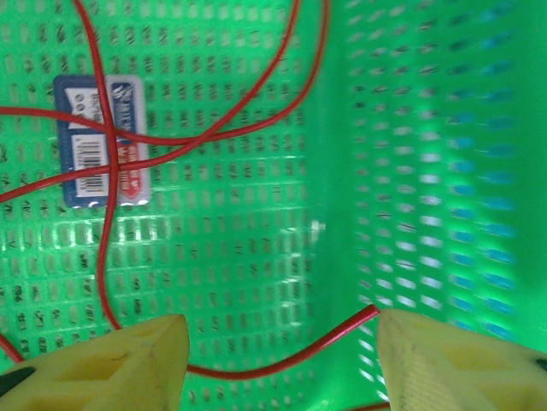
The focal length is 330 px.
Prompt: With the camera's rightward direction counted as positive, is the sideways correction the gripper needs to line up with the small tag at <82, 145> negative or positive?
Response: negative

Prompt: Which side of the green basket at <396, 194> would you tap to send it toward the middle of the picture, left or right?
Response: right

